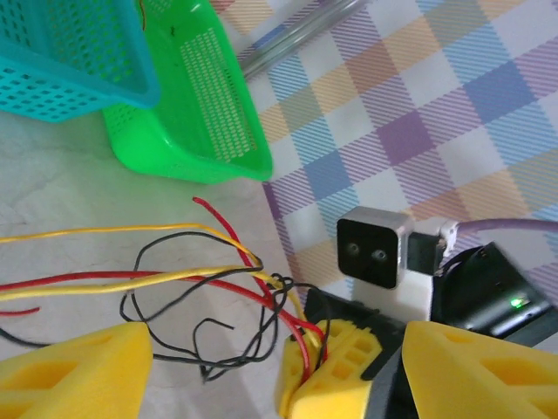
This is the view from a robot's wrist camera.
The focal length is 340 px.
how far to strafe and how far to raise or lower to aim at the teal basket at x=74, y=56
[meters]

0.202m to the left; 0.062m up

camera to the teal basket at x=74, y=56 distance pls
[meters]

0.343m

